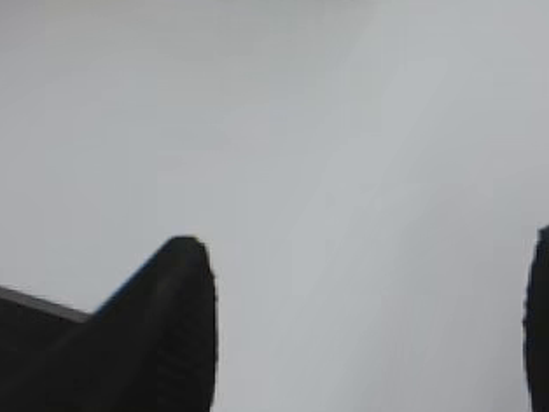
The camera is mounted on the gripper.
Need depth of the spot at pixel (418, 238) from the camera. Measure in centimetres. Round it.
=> roughly 35 cm
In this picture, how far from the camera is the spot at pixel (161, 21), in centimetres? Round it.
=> roughly 41 cm
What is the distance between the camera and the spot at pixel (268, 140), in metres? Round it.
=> roughly 0.38 m
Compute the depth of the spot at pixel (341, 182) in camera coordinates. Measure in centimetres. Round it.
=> roughly 37 cm
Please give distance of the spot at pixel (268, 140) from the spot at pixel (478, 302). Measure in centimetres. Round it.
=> roughly 11 cm
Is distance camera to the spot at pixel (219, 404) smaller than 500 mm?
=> yes
